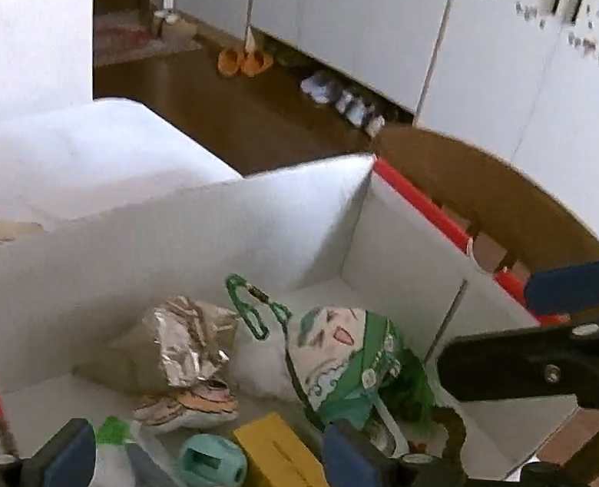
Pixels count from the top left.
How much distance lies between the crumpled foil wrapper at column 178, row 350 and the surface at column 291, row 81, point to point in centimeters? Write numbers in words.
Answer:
Two hundred forty-six centimetres.
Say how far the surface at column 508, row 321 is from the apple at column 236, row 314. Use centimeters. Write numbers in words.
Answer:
Can't see any apple.
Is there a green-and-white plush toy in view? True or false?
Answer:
True.
